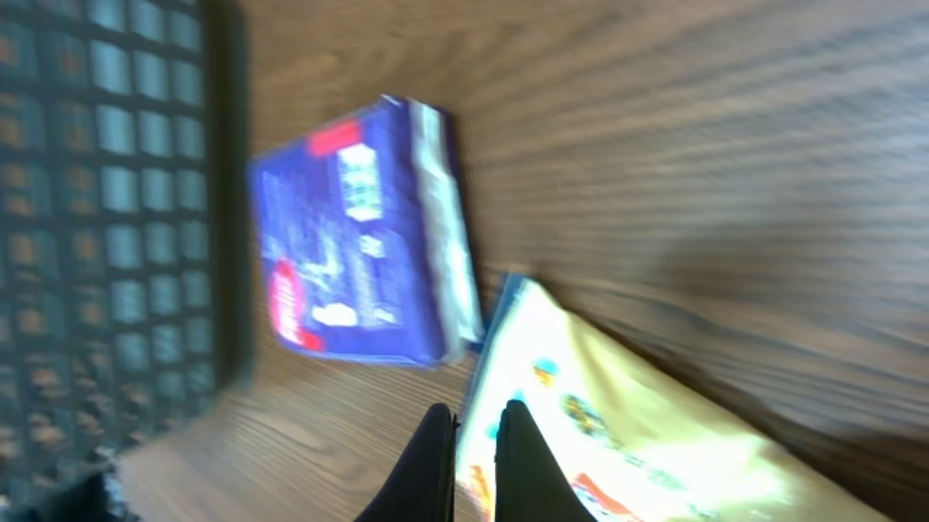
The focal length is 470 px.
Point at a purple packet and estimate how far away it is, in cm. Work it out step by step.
Location: (366, 254)
Opposite edges: (341, 121), (383, 361)
Size in the image = √((383 - 341)² + (361 - 121)²) = 244 px
Actual size ≈ 11.9 cm
Depth = focal length × actual size / size in the image = 470 × 11.9 / 244 = 22.9 cm
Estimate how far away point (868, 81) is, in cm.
15.8
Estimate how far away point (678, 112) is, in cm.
19.3
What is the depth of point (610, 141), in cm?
21.1
